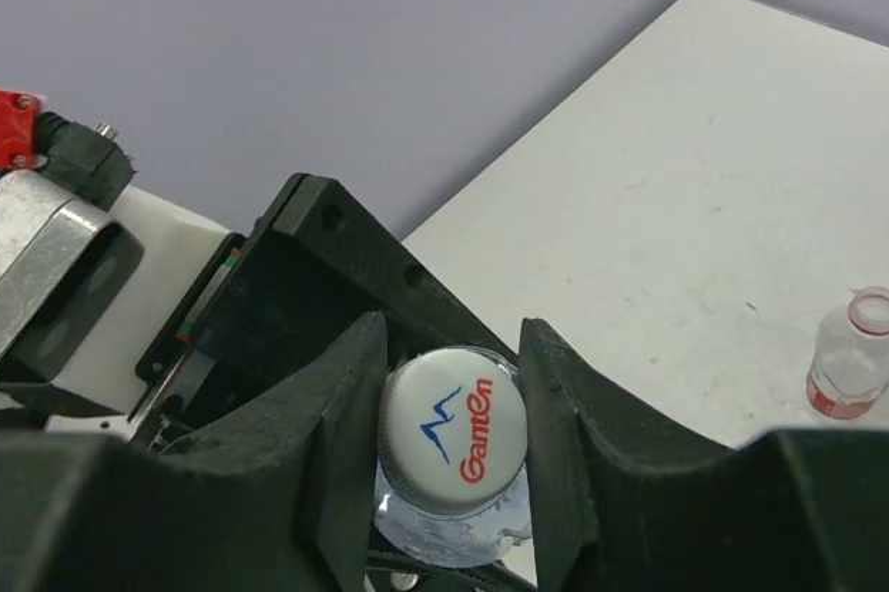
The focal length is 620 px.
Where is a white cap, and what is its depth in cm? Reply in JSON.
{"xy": [455, 431], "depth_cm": 12.4}
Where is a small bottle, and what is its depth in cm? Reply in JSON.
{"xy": [862, 339], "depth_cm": 42.3}
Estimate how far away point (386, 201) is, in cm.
81.9
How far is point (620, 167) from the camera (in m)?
0.772
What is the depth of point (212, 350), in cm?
17.4
